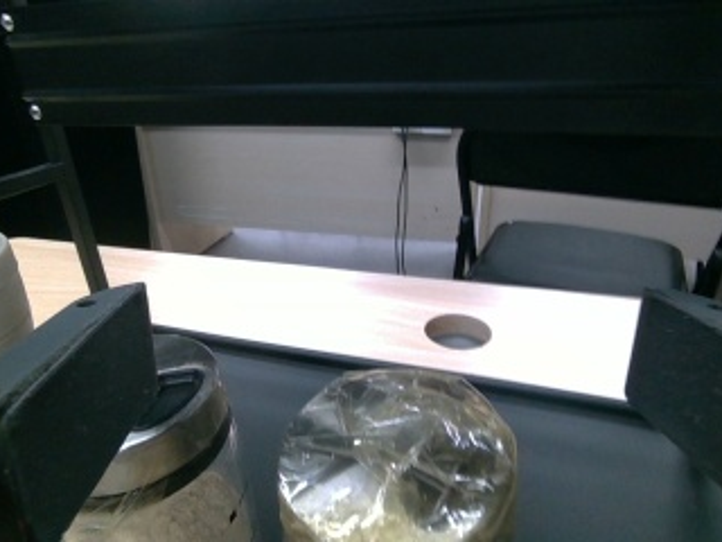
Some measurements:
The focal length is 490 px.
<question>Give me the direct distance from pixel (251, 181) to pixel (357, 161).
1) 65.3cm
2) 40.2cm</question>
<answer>2</answer>
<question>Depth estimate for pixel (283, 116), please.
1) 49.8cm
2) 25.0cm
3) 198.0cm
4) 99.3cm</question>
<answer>2</answer>
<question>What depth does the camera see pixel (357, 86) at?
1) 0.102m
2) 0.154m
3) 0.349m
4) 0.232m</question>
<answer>4</answer>
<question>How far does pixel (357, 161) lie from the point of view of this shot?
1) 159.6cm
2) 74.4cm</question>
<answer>1</answer>
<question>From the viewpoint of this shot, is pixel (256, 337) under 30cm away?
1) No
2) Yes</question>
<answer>1</answer>
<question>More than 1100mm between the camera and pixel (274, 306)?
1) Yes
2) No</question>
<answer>2</answer>
